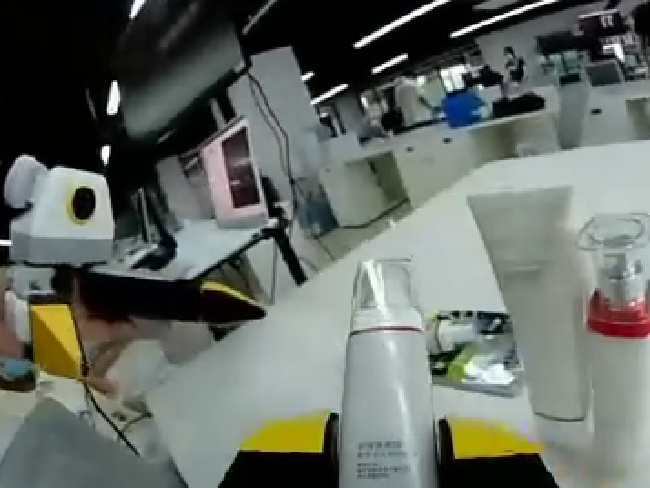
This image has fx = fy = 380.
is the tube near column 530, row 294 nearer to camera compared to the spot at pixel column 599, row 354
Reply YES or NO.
NO
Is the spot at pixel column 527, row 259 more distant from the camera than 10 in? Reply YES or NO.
NO
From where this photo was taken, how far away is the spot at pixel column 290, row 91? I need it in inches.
I'd say 187.9 in.
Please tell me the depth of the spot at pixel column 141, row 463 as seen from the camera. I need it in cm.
The camera is 33.6 cm from the spot at pixel column 141, row 463.
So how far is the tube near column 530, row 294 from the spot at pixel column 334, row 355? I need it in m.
Somewhere around 0.338 m.
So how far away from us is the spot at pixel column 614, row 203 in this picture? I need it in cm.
Around 51.1 cm.
